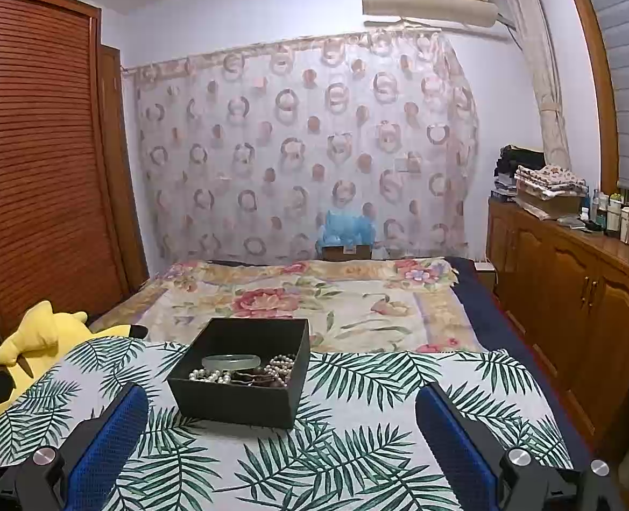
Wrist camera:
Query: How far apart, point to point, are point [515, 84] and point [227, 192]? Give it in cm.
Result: 218.1 centimetres
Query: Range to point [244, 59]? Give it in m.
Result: 1.920 metres
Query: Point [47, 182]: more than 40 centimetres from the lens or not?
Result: yes
